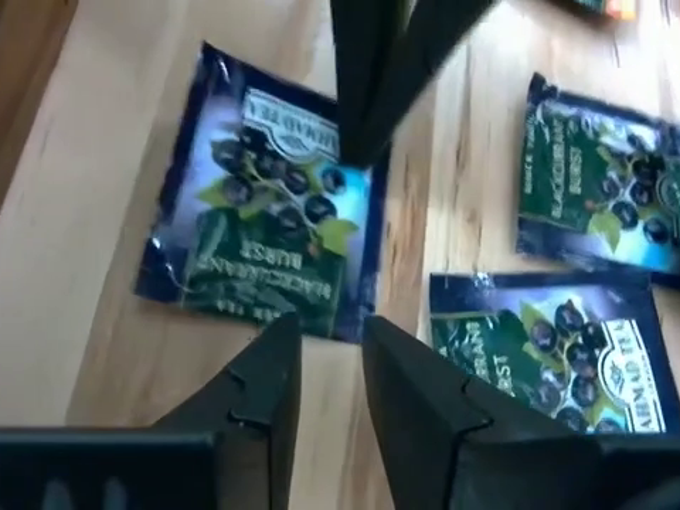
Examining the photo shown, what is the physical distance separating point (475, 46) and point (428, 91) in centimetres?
3.0

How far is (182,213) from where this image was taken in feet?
0.411

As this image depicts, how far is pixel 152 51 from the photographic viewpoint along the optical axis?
0.140 metres

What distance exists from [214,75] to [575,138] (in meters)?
0.123

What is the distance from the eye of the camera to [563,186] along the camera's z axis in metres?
0.157

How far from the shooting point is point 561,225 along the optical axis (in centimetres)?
15.3

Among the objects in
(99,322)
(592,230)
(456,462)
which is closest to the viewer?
(456,462)

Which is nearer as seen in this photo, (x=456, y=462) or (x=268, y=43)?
(x=456, y=462)

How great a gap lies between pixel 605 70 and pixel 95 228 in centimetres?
18.9

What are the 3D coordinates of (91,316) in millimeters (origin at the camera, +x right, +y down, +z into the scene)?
(-65, 16, 114)

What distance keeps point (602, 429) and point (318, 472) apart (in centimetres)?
8.3

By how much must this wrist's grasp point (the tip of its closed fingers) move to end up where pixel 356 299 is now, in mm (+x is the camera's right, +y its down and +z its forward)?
(4, -7, 22)

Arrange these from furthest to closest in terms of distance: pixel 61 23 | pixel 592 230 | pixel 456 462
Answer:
pixel 592 230
pixel 61 23
pixel 456 462

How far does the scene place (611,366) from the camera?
14.2cm

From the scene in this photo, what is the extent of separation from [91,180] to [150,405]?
6.5cm

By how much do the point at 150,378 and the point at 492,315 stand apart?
97mm

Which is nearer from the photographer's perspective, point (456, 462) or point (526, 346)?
point (456, 462)

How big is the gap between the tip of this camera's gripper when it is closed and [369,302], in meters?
0.025

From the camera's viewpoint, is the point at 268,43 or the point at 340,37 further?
the point at 268,43

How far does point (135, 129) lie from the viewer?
0.131m

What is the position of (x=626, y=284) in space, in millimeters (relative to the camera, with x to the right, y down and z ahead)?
(90, 9, 153)

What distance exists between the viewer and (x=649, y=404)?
5.58 inches

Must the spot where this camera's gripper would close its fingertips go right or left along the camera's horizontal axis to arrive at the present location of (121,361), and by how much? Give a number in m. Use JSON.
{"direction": "left", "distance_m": 0.056}

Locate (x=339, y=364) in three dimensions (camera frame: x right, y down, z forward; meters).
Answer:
(-0.001, 0.030, 0.126)

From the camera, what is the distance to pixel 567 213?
0.155m

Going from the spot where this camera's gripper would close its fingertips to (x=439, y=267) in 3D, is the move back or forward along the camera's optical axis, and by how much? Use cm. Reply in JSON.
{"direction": "forward", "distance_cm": 3.2}

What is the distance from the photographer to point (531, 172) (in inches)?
6.15
